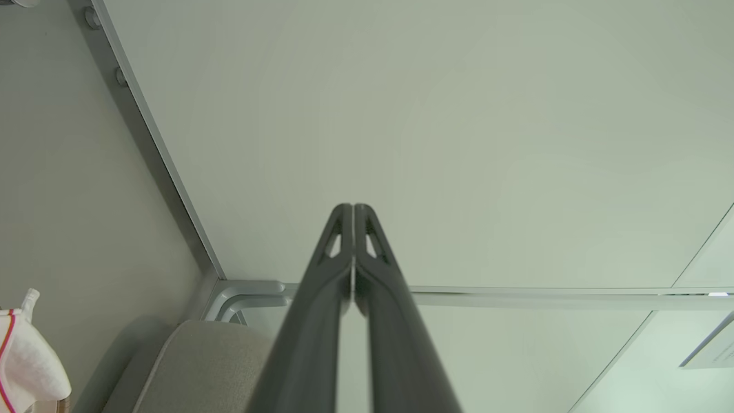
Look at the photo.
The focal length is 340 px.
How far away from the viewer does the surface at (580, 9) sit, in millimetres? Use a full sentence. From where the picture was taken, the surface at (580, 9) is about 464 mm away.
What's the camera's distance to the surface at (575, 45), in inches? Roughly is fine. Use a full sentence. In camera coordinates, the surface at (575, 45) has a depth of 20 in.
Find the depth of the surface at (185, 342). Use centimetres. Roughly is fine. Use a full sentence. In this image, the depth of the surface at (185, 342) is roughly 61 cm.
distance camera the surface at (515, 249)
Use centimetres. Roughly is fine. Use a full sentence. Relative to the camera, the surface at (515, 249) sits at a depth of 79 cm.
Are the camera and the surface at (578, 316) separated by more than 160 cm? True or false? false
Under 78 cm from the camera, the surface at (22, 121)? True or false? true
